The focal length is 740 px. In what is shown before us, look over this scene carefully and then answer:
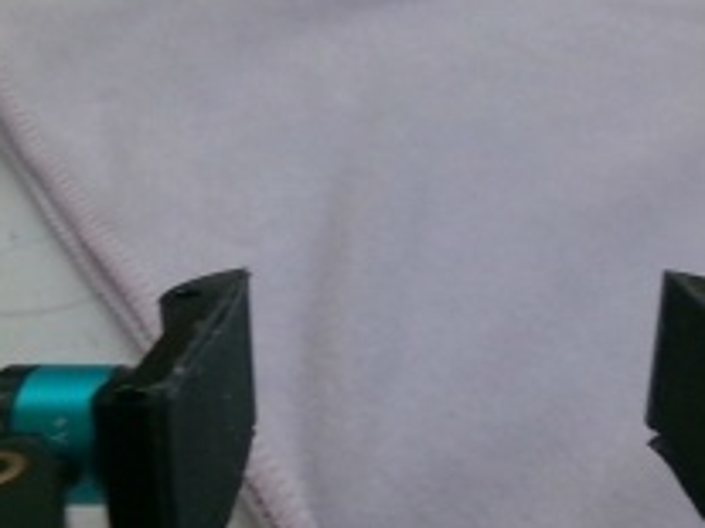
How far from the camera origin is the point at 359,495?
0.452ft

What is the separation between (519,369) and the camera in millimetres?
167

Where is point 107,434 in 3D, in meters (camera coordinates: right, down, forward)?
(-0.024, 0.017, 0.072)

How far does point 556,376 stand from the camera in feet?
0.547

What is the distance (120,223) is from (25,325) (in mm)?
38

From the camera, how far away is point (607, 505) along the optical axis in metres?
0.143

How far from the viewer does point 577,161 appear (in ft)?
0.772

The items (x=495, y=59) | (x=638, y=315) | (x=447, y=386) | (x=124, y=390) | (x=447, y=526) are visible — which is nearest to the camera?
(x=124, y=390)

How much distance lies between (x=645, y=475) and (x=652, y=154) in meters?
0.132

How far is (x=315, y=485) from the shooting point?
0.138 metres

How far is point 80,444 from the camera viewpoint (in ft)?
0.251

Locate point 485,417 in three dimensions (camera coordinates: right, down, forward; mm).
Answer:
(28, 33, 155)

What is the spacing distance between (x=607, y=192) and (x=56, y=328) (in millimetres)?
161

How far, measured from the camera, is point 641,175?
23.5cm

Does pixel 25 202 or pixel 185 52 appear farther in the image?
pixel 185 52

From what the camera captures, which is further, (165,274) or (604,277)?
(604,277)

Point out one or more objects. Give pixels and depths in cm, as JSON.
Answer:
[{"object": "towel", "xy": [478, 223], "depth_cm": 20.5}]

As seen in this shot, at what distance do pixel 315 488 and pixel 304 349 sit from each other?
0.034 m
